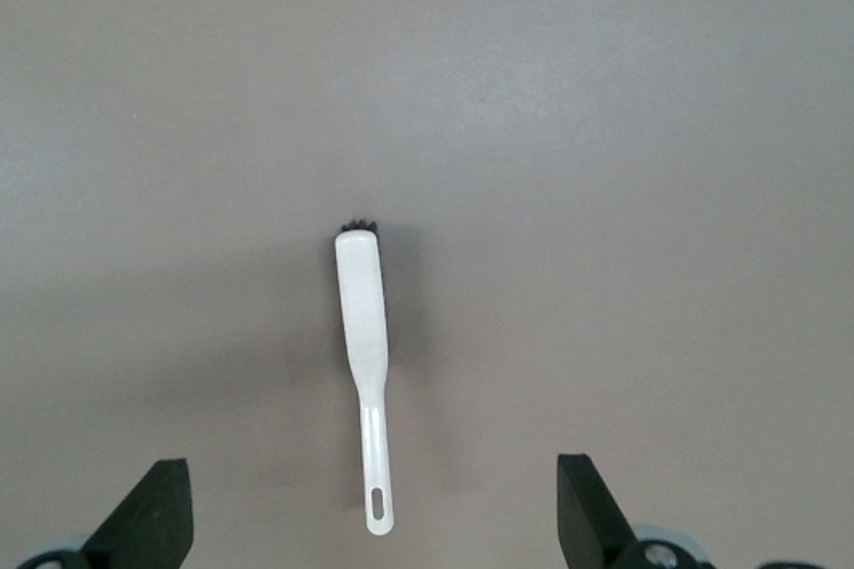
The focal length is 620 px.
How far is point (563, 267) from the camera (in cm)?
61.3
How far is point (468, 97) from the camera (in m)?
0.590
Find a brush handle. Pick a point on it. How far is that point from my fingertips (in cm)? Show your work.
Where the fingertips would meet: pixel (374, 466), depth ≈ 16.4 cm
Brush handle: pixel (373, 415), depth ≈ 57.7 cm
Ahead = object depth − fingertip depth = 57.7 − 16.4 = 41.3 cm
Right of the fingertips ≈ -2.8 cm
Down from the fingertips ≈ 10.3 cm
Total distance = √(ahead² + right² + down²) = √(41.3² + (-2.8)² + 10.3²) = 42.7 cm
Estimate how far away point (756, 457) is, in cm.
63.9
